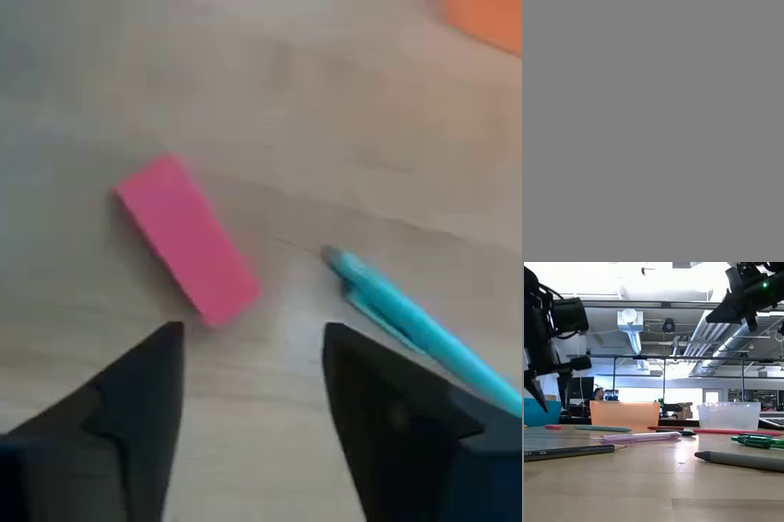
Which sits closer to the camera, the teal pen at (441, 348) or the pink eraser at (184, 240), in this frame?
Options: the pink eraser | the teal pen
the pink eraser
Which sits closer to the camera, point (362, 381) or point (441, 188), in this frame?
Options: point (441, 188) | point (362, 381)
point (362, 381)
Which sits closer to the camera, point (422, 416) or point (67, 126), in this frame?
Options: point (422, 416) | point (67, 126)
point (422, 416)
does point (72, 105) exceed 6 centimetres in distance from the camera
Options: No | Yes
Yes
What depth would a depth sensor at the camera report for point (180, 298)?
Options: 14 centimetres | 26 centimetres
14 centimetres
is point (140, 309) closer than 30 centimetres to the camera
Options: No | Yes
Yes
